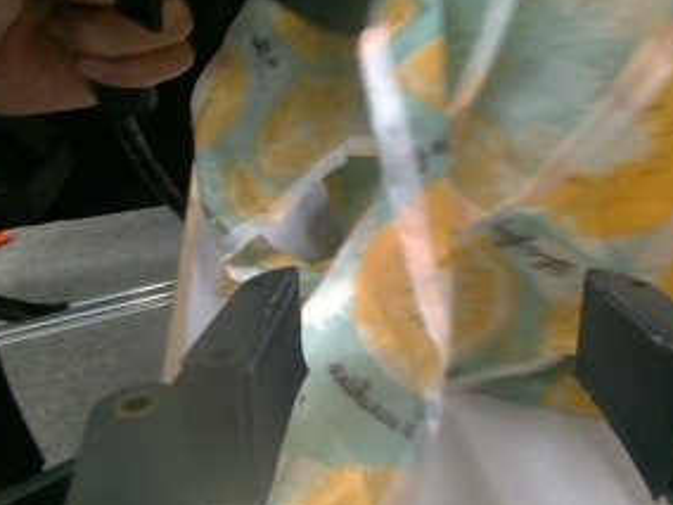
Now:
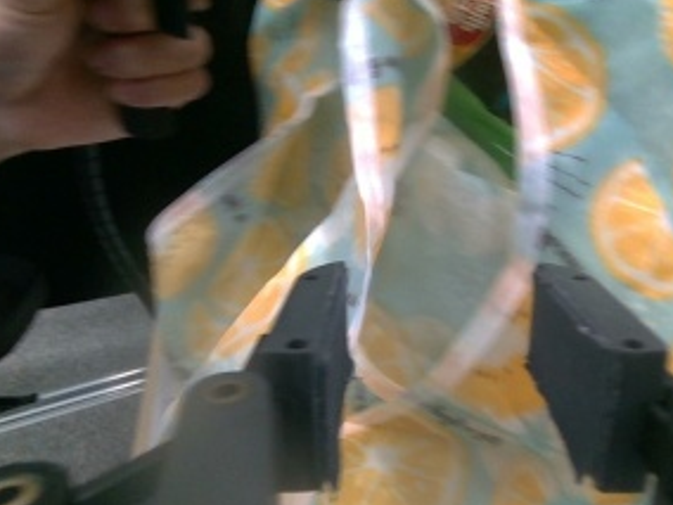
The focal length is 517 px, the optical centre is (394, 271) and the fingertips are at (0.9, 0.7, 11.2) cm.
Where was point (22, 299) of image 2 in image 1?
[39, 170]
